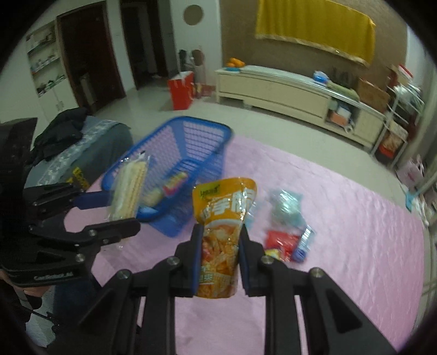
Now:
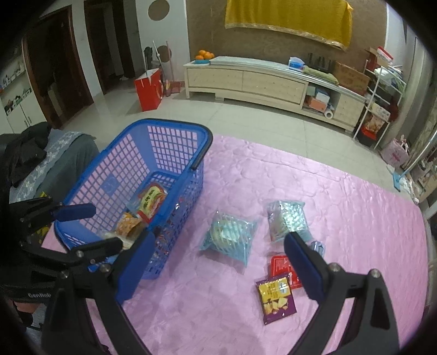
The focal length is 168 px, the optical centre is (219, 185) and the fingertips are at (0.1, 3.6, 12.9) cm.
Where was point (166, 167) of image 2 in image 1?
[193, 155]
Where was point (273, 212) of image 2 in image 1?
[275, 199]
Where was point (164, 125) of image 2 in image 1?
[197, 122]
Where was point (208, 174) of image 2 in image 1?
[227, 165]
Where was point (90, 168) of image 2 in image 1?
[130, 150]
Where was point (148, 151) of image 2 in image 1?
[181, 142]
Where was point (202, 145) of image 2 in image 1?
[224, 140]
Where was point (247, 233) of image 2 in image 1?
[251, 209]
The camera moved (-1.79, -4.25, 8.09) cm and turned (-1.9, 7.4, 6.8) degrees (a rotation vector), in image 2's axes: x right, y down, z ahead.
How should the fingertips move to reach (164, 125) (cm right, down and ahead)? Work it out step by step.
In image 1: (197, 122)
Lens distortion: small
Without the rotation = (197, 122) rotated by (1.9, -7.4, -6.8) degrees = (166, 118)
Disparity in y = 118 - 125 = -7 px, too small to triangulate
Depth by eye ≈ 26.7 cm
Right of the camera ≈ -9.6 cm
Down from the camera ≈ -10.5 cm
From the fingertips = (right, down, depth) - fingertips = (-9.6, -10.5, 26.7) - (0.1, 3.6, 12.9) = (-9.7, -14.1, 13.8) cm
Between the fingers? no
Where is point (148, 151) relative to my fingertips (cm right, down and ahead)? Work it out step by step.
In image 1: (181, 142)
Lens distortion: too large to triangulate
Depth by eye ≈ 31.8 cm
Right of the camera ≈ -14.6 cm
Down from the camera ≈ -6.9 cm
From the fingertips = (right, down, depth) - fingertips = (-14.6, -6.9, 31.8) - (0.1, 3.6, 12.9) = (-14.7, -10.5, 18.9) cm
Between the fingers? no
